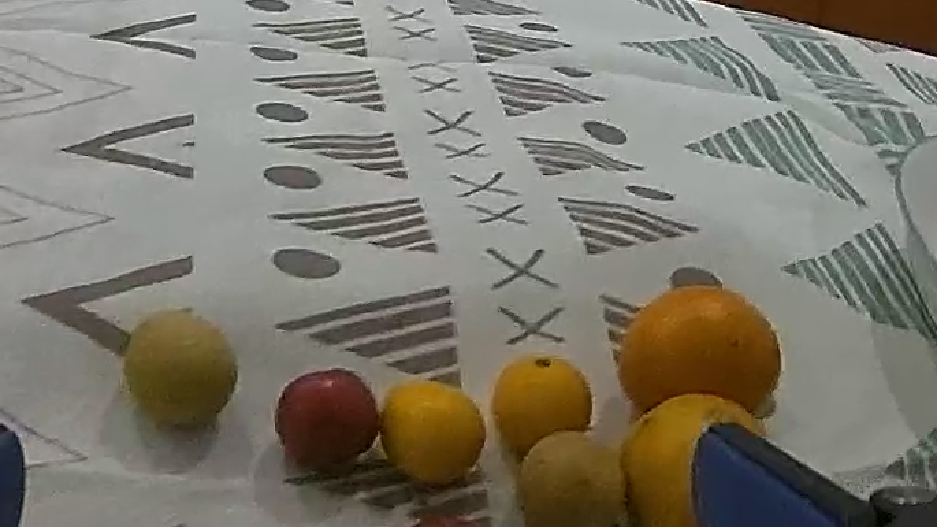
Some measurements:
- If this photo were turned upside down, which would then appear higher in it: the yellow-green fruit at (x=178, y=366) or the dull tan fruit at (x=572, y=489)?
A) the dull tan fruit B) the yellow-green fruit
- A
- For someone facing the camera, would it be right to tell them the yellow-green fruit at (x=178, y=366) is on their right compared to the dull tan fruit at (x=572, y=489)?
A) yes B) no
- A
- In a mirrored copy of this image, which would be further right, the yellow-green fruit at (x=178, y=366) or the small mandarin at (x=435, y=430)?
A) the yellow-green fruit B) the small mandarin
- A
